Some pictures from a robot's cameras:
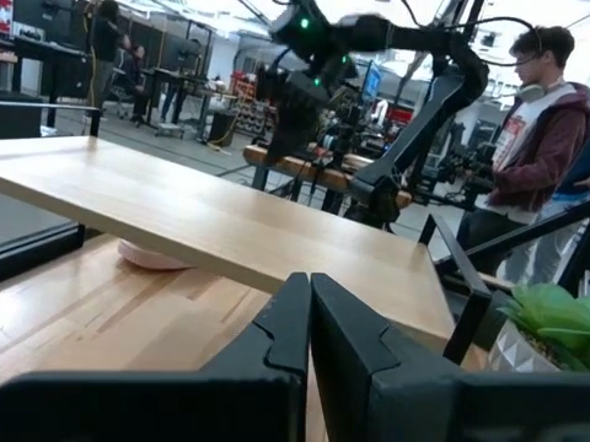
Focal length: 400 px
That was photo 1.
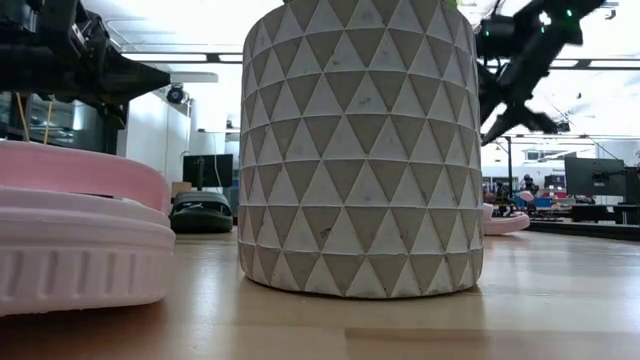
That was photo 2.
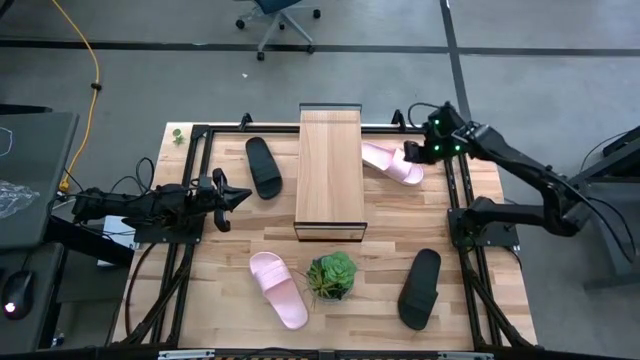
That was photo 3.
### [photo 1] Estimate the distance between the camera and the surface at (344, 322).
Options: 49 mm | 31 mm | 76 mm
76 mm

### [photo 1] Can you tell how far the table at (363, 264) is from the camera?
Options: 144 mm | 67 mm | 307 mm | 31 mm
307 mm

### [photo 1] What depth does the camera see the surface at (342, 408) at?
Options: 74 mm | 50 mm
74 mm

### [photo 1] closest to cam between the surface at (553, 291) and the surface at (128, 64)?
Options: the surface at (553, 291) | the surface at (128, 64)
the surface at (553, 291)

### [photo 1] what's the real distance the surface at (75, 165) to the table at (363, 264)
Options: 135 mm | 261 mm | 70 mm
261 mm

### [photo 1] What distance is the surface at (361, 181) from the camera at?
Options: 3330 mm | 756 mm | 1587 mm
756 mm

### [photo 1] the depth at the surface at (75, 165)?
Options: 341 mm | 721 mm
341 mm

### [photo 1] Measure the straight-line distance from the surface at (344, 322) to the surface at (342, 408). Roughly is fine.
16 mm.

